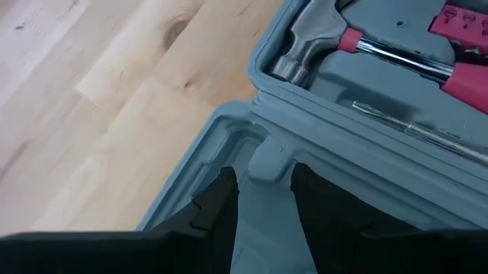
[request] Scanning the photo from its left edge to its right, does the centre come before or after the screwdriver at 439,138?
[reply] before
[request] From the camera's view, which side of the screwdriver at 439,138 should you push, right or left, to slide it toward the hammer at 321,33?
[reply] right
